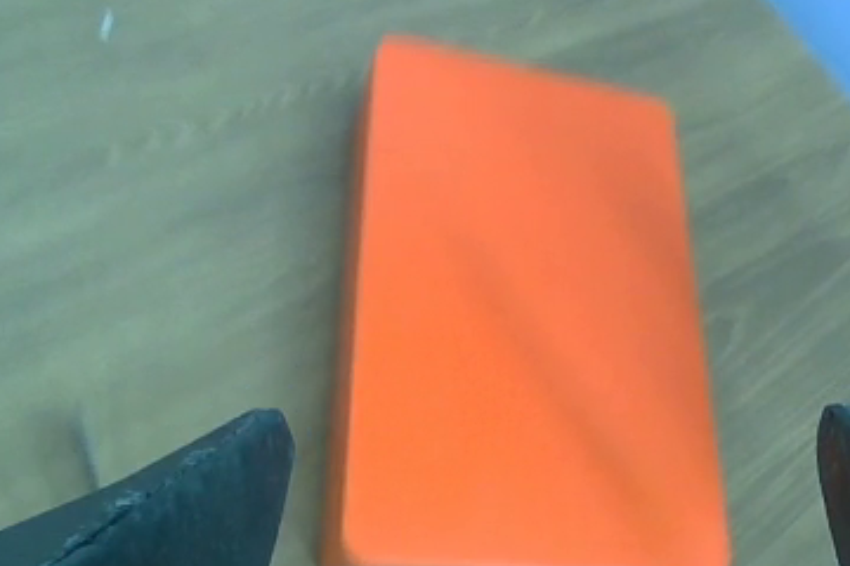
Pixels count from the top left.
Q: How far sideways must you move the gripper to be aligned with the orange divided box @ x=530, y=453? Reply in plain English.
A: To line the gripper up with the orange divided box, it needs to move 0.010 meters left.
Q: How much further along its pointing direction must the tool tip go to reach the level of the orange divided box? Reply in plain English.
A: The gripper's remaining advance to be level with the orange divided box is 0.153 meters.
